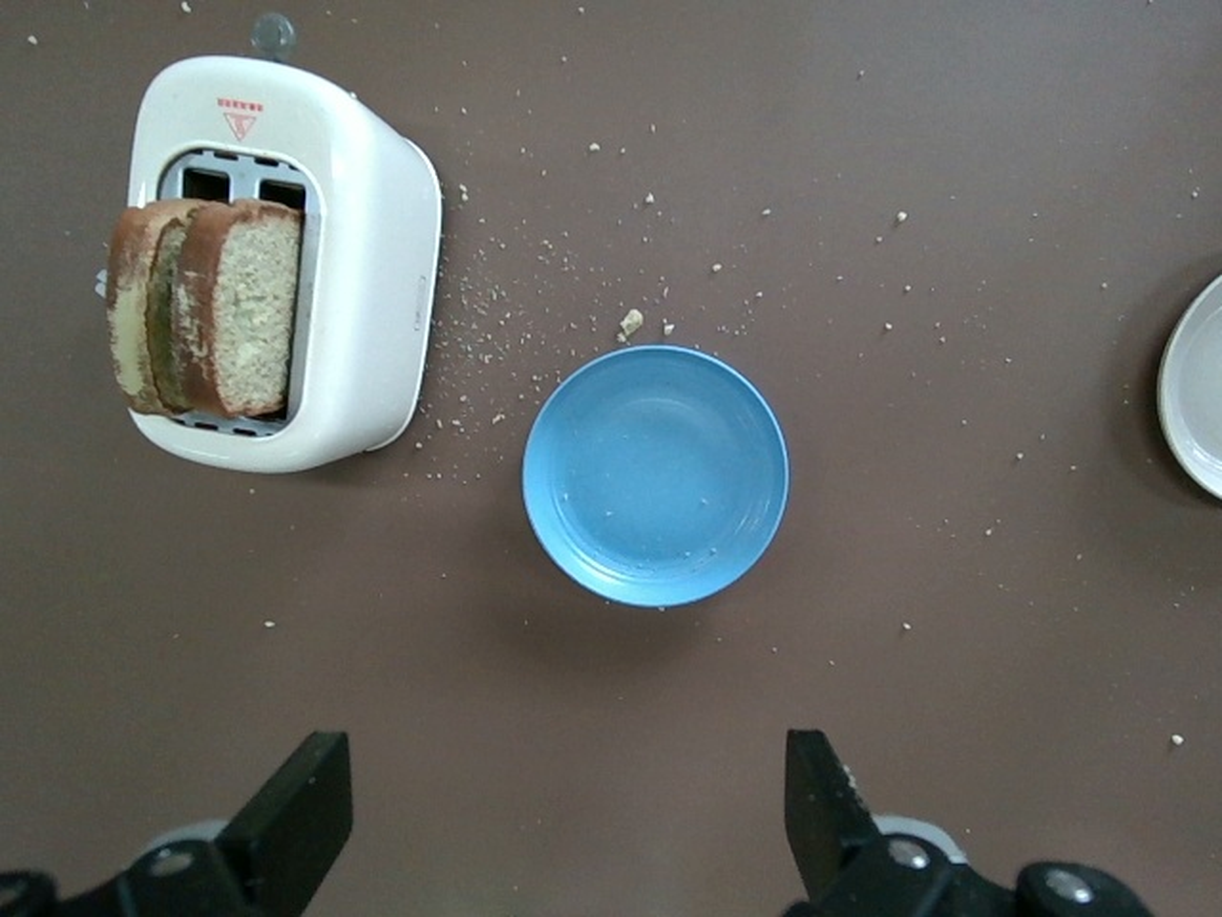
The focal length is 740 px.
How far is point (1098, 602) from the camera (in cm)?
58.4
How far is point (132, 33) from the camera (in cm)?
52.7
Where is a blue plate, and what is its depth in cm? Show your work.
Position in the image: (655, 472)
Edge pixels: (524, 476), (787, 476)
Size in the image = 787 - 524 = 263 px
Physical size ≈ 19.6 cm
Distance from the camera = focal length * physical size / size in the image = 740 * 19.6 / 263 = 55.1 cm
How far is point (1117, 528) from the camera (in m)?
0.57
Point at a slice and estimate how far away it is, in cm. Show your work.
Position in the image: (235, 281)
Edge pixels: (224, 416), (242, 200)
Size in the image = sqrt((242 - 224)^2 + (416 - 200)^2) = 217 px
Physical size ≈ 10.2 cm
Distance from the camera = focal length * physical size / size in the image = 740 * 10.2 / 217 = 34.8 cm
